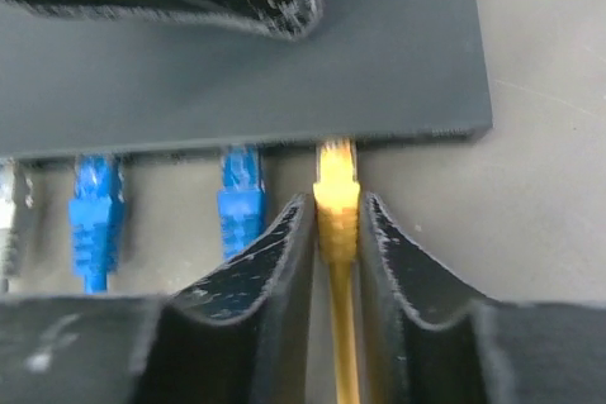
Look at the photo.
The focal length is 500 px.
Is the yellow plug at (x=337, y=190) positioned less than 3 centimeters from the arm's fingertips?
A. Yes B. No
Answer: A.
